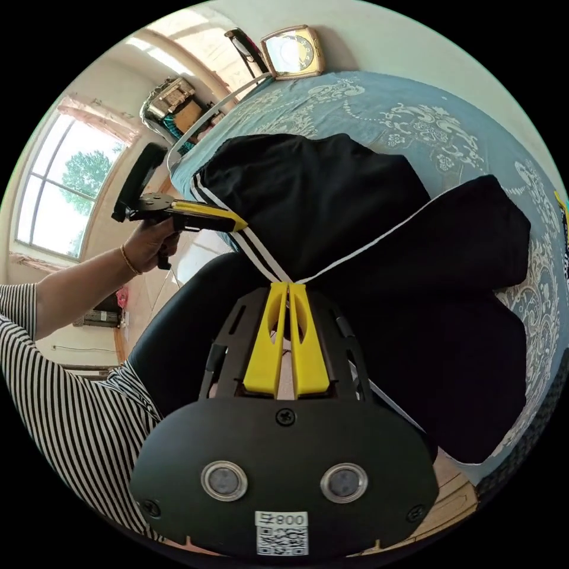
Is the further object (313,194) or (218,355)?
(313,194)

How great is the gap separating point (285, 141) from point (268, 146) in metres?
0.043

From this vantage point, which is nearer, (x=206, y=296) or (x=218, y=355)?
(x=218, y=355)

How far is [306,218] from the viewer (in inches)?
8.53

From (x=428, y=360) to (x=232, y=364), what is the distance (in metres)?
0.193

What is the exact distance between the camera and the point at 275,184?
25.4 cm

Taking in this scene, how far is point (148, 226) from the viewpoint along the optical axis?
0.170 metres

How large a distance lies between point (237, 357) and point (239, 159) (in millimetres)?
422

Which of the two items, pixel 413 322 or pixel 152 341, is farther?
pixel 152 341

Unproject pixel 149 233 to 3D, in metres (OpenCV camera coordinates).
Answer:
(-0.183, -0.075, 0.169)

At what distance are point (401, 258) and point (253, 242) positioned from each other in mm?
197

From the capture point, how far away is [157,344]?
0.202m

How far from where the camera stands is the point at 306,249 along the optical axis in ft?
0.680

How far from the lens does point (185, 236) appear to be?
1.282 metres

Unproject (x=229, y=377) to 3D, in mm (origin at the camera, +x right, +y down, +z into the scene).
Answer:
(-24, 35, 60)

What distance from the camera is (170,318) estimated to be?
220mm

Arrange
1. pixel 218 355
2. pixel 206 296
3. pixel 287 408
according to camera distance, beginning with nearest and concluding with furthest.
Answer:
pixel 287 408 → pixel 218 355 → pixel 206 296

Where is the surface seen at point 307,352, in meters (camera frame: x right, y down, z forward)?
(0.009, 0.028, 0.072)

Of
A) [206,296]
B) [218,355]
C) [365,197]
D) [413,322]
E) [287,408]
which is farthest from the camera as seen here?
[206,296]

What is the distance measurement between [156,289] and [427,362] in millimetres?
1873

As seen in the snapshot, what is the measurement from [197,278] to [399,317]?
29.5 cm

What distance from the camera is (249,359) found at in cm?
6.9

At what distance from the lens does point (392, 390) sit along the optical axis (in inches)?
5.57
